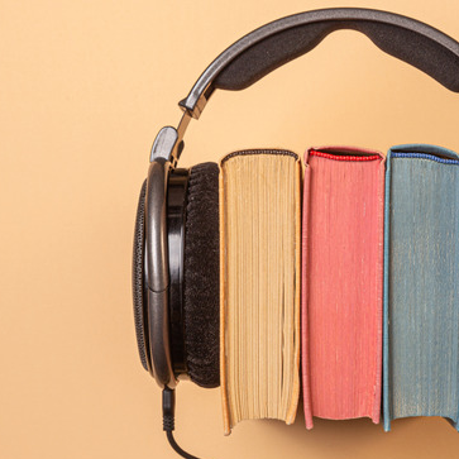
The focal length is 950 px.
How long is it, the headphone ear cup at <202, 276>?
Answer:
close to 104 mm
